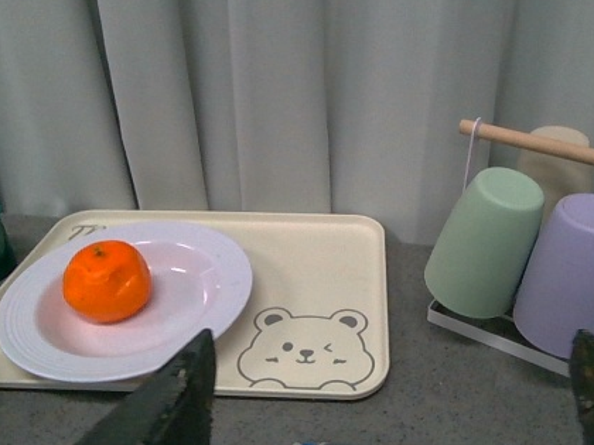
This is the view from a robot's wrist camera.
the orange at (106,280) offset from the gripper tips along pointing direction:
322 mm.
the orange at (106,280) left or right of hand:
Left.
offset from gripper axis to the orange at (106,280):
Left by 210 mm / down by 225 mm.
